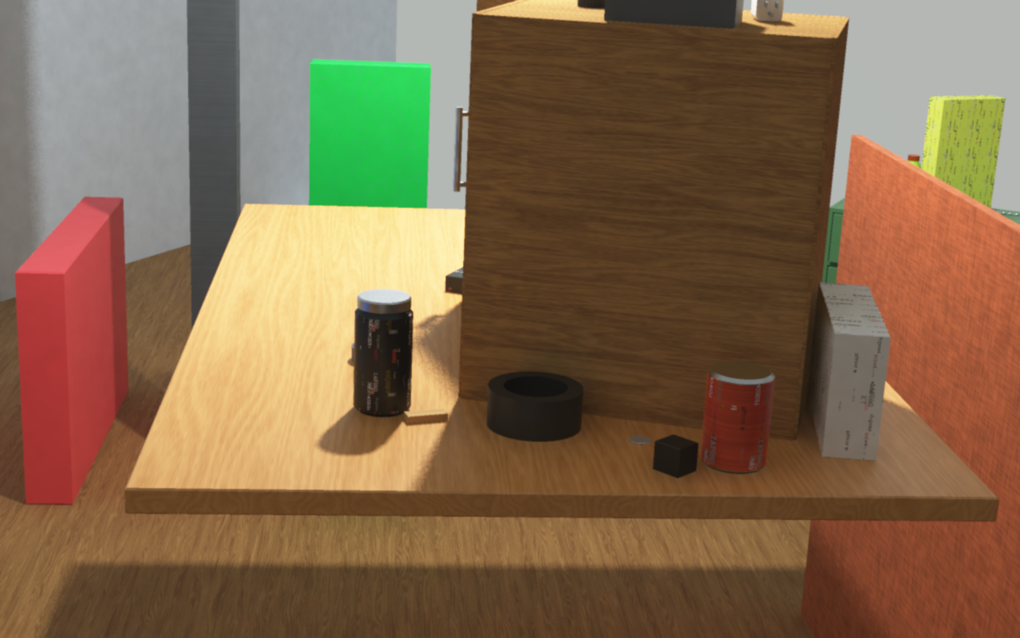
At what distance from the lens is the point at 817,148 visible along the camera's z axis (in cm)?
171.5

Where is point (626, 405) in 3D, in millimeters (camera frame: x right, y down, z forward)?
(140, 104, 1852)

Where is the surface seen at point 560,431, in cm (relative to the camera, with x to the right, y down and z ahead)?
(5.8, 13.0, 177.7)

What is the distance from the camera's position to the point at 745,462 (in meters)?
1.695

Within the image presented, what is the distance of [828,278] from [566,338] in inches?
87.44

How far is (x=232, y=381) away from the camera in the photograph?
192.8 centimetres

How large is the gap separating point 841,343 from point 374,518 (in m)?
2.089

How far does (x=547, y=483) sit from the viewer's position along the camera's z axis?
5.419 feet

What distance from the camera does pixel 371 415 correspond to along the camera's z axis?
1.827 metres

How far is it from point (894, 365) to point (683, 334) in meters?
1.019

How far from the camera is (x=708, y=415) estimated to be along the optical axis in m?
1.703

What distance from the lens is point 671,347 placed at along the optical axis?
181.9cm

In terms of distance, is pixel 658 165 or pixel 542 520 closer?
pixel 658 165

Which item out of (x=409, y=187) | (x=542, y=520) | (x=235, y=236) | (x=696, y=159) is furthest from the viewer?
(x=542, y=520)

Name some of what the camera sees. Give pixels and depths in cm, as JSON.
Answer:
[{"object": "plug", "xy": [767, 10], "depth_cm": 183.2}]

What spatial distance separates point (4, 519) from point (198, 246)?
0.778 m

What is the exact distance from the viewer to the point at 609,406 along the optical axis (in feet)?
6.095

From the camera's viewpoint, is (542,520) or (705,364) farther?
(542,520)
